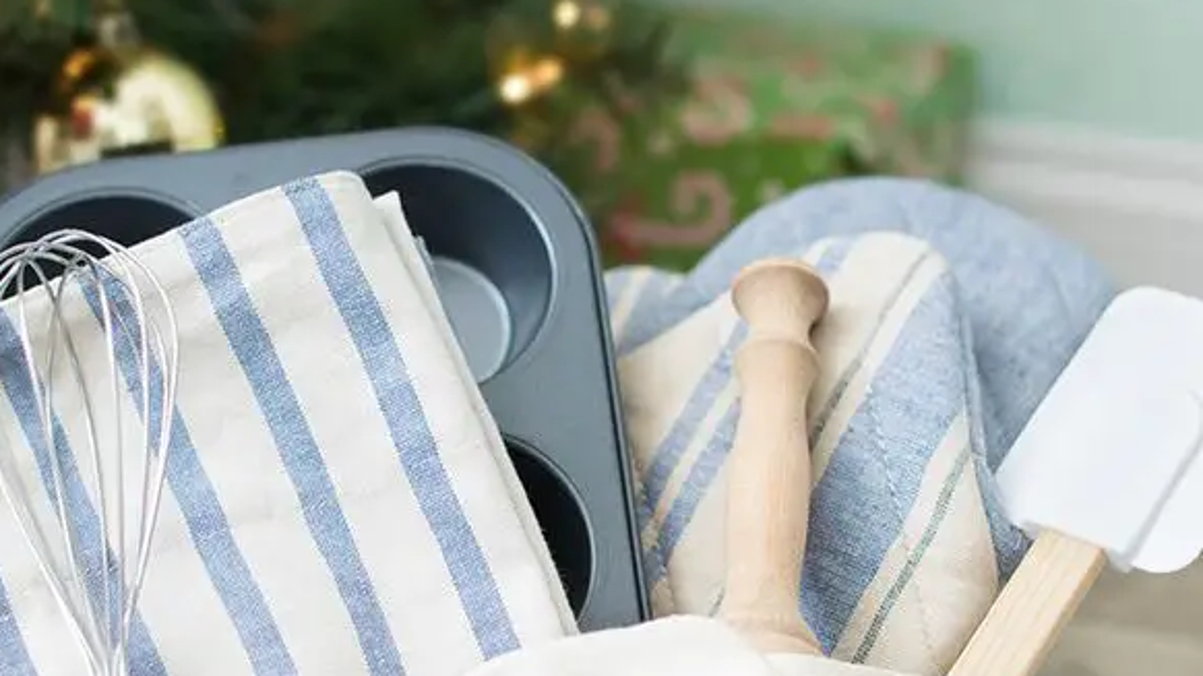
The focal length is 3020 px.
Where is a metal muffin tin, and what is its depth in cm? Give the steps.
Location: (476, 278)
Endpoints: (60, 172), (625, 433)
Span in the image = sqrt((625 - 60)^2 + (433 - 172)^2) = 622 px
Actual span: about 18.7 cm
Distance from the camera = focal length * actual span / span in the image = 3020 * 18.7 / 622 = 90.8 cm
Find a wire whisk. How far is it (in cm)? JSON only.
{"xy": [85, 501], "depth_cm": 83.2}
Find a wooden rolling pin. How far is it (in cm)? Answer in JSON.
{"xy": [772, 621], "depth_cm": 80.7}
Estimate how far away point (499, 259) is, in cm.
94.2
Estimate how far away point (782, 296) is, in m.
0.881
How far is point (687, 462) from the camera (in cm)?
90.4
